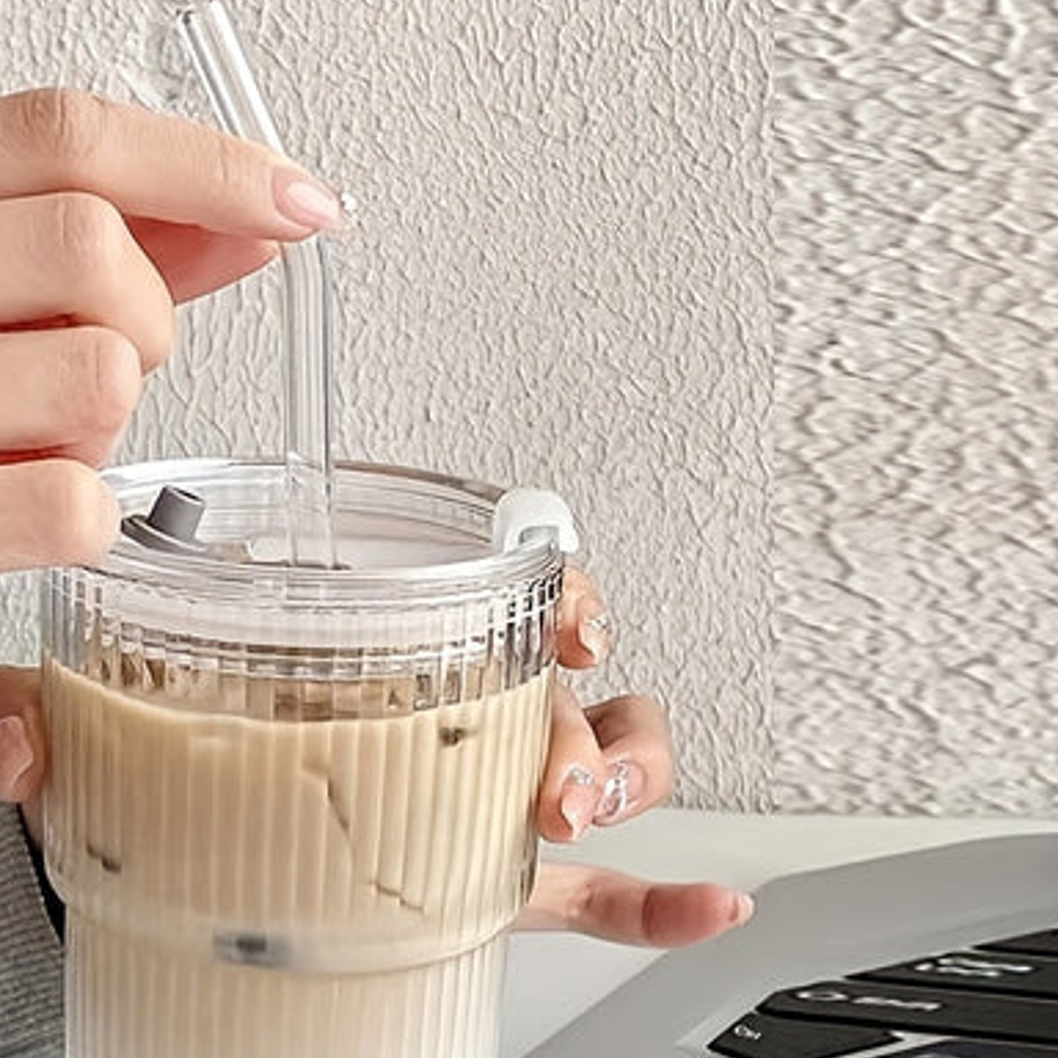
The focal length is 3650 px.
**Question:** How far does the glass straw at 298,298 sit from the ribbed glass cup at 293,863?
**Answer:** 0.091m.

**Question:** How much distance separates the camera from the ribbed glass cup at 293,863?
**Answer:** 0.531m.

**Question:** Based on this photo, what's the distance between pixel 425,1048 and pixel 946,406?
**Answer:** 0.296m.

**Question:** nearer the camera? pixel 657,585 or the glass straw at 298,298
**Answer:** The glass straw at 298,298.

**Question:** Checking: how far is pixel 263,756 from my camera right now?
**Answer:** 0.525m.

